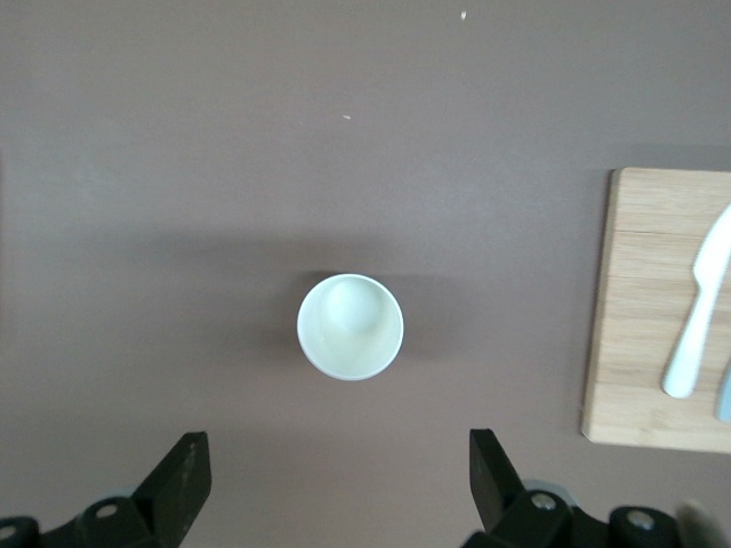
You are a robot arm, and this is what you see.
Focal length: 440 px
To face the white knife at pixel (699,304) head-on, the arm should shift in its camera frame up.
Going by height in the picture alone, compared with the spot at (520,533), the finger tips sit higher.
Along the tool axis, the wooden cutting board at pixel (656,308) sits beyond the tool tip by 21 centimetres.
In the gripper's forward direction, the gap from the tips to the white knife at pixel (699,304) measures 20 centimetres.
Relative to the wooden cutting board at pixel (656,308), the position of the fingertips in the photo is lower.
